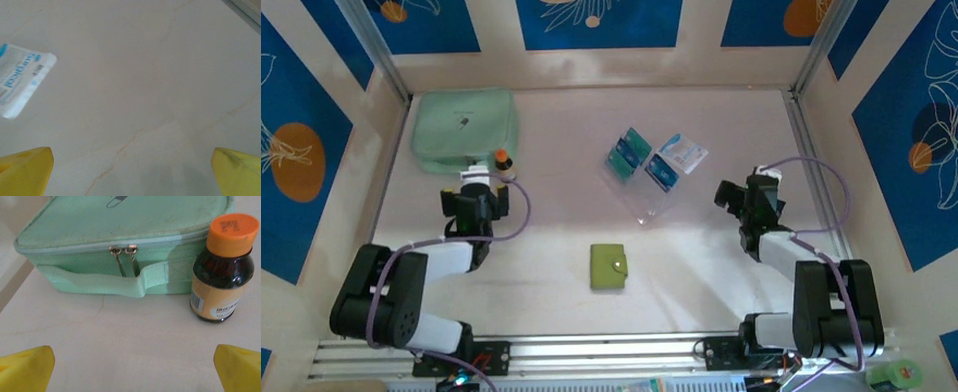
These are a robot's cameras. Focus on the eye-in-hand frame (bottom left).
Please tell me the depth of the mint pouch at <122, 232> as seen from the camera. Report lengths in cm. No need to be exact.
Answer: Depth: 15cm.
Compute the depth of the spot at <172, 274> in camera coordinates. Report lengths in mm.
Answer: Approximately 159mm.
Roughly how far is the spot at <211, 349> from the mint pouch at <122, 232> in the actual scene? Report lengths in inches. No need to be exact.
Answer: It comes to 6in.
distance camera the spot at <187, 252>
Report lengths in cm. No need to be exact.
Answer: It's about 14cm away.
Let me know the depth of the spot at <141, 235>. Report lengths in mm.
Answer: Approximately 140mm.
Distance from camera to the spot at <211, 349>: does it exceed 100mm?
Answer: yes
